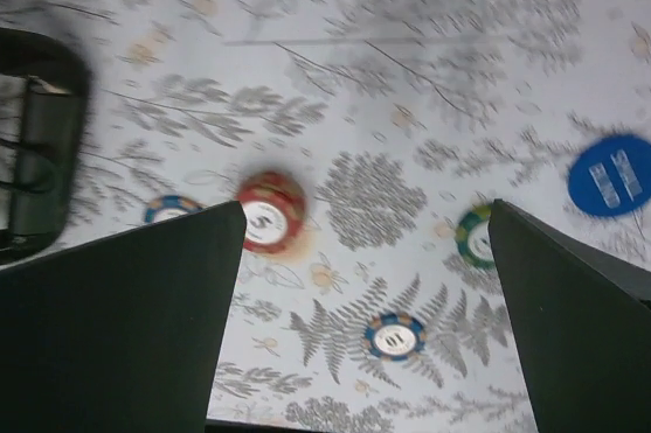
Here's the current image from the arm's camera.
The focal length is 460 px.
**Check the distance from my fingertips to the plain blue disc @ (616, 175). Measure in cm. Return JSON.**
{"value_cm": 15.9}

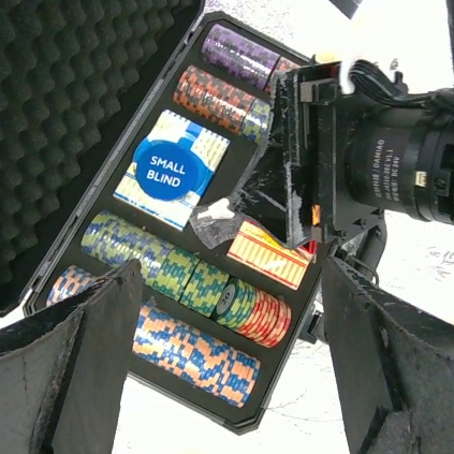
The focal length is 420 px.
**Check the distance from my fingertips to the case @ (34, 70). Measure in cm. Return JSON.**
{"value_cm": 20.7}

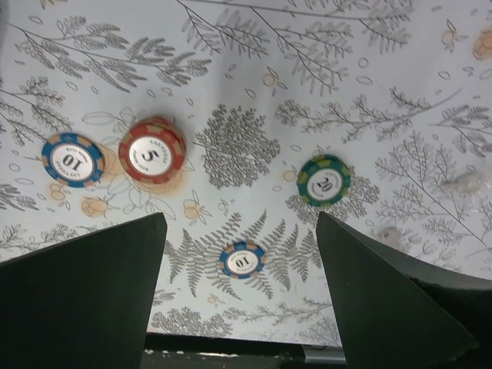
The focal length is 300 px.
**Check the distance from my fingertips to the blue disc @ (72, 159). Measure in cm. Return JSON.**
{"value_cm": 13.2}

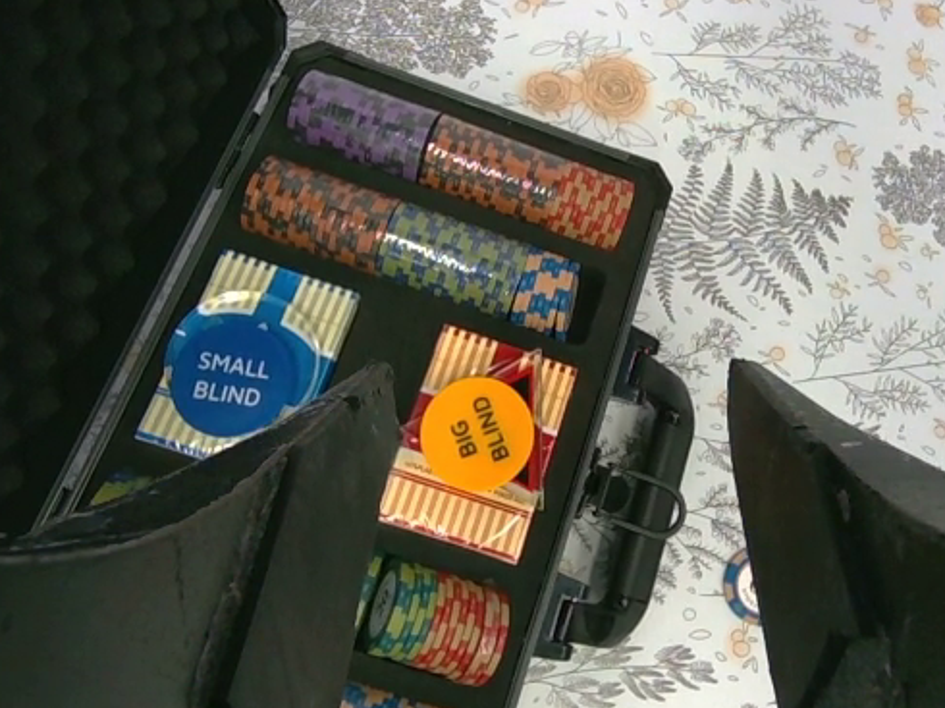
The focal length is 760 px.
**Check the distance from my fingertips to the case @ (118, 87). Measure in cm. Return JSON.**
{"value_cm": 26.2}

